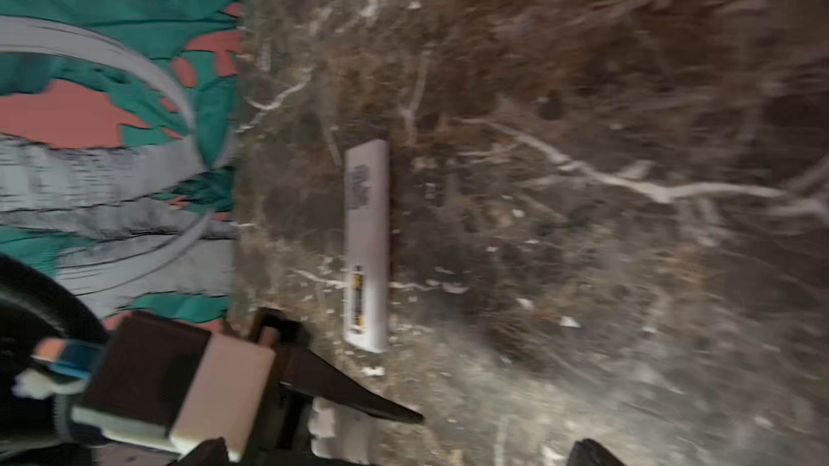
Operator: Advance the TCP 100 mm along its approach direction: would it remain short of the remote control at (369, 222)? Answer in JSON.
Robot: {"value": true}
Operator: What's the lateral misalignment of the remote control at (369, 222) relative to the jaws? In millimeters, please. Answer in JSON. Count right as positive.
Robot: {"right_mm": -20}
